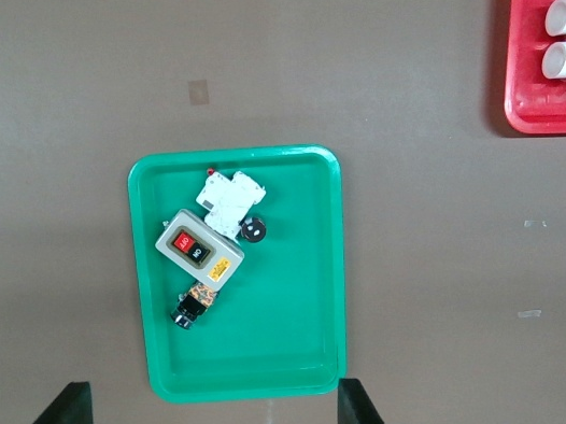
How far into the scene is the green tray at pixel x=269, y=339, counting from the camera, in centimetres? Roughly 57.6cm
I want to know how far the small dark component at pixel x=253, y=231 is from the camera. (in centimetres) Roughly 49.9cm
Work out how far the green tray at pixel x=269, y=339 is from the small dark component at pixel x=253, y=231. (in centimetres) Roughly 16.9cm
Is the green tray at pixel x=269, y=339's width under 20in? Yes
